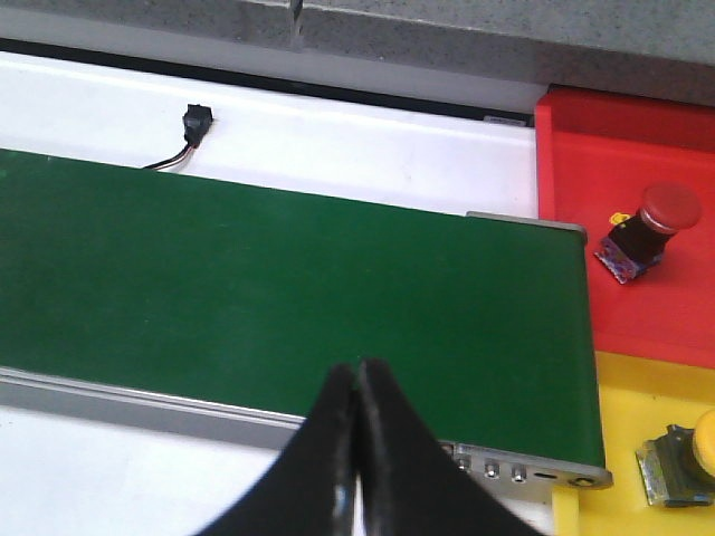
If the yellow tray at x=649, y=395 were nudged toward the picture's centre line, which way would it travel, left or right? Answer: left
Hooking the red cap at x=671, y=203 and towing it rightward across the picture would take it which way, toward the centre or away from the centre? Answer: away from the centre
